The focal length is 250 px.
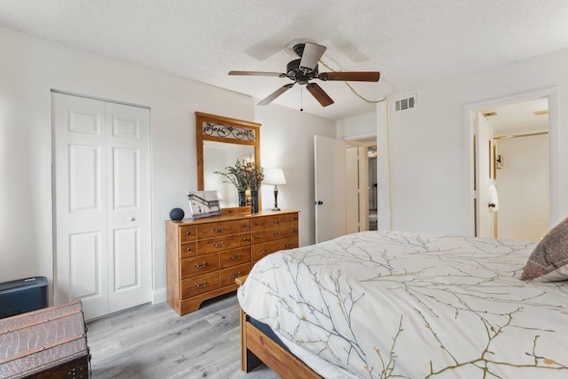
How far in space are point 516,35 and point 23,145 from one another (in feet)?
13.9

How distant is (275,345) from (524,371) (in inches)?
42.6

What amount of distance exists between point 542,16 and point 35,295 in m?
4.42

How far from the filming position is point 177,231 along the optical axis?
7.99ft

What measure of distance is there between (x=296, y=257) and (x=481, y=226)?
9.00ft

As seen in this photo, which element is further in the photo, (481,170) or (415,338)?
(481,170)

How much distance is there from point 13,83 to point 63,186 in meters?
0.87

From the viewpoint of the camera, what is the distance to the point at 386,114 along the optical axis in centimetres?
363

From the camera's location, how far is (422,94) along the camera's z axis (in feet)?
10.8

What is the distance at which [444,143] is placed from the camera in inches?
123

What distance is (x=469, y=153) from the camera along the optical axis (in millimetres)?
2918

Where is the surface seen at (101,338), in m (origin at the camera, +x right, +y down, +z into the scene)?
(-1.51, 1.24, 2.12)

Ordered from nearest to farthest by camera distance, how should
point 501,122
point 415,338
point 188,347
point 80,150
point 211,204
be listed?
1. point 415,338
2. point 188,347
3. point 80,150
4. point 211,204
5. point 501,122

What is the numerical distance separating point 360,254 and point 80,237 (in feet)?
8.16

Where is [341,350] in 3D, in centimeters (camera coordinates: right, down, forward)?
(23, 64, 99)

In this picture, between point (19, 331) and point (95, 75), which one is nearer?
point (19, 331)

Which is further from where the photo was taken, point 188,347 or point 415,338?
point 188,347

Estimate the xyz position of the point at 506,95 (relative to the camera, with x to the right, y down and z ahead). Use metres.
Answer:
(2.43, -1.02, 2.67)

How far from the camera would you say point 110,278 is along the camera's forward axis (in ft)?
8.23

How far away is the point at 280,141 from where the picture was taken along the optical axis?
3937mm

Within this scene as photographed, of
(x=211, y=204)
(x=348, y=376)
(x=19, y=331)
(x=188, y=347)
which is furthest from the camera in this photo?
(x=211, y=204)

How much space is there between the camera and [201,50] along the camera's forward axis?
92.8 inches

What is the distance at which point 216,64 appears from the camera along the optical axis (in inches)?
103
